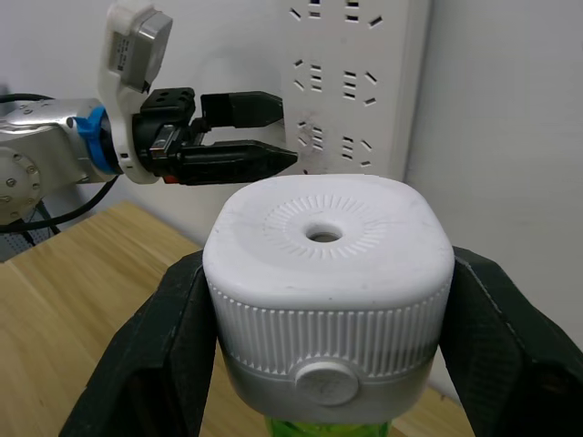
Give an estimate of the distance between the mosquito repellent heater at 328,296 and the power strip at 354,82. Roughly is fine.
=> Roughly 18 cm in a straight line.
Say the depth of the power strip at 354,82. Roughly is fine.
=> 21 cm from the camera.
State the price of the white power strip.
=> Can't tell from the photo.
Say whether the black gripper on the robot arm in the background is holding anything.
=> Its jaws are slightly apart and appear to be empty.
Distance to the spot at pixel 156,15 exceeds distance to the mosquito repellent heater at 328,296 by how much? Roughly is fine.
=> My estimate is 14 cm.
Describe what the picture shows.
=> A rounded white plastic device with a hole in its top and a green part beneath it is held between dark gripper fingers, with a robot arm, a white power strip and a wooden surface behind it.
